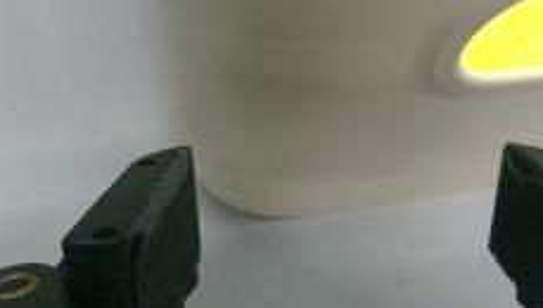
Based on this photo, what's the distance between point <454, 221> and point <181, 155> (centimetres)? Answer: ~11.0 cm
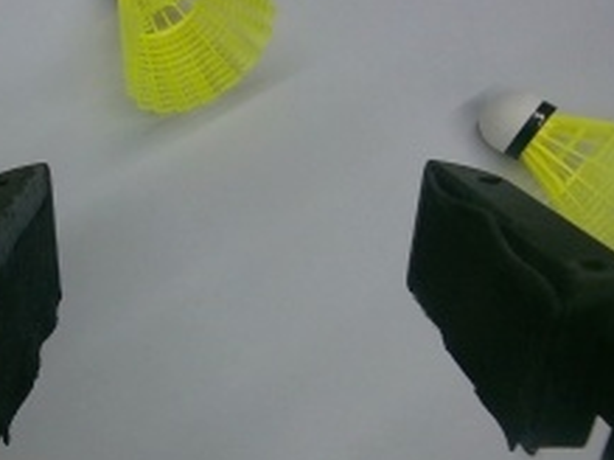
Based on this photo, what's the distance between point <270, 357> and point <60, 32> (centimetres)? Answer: ~16.3 cm
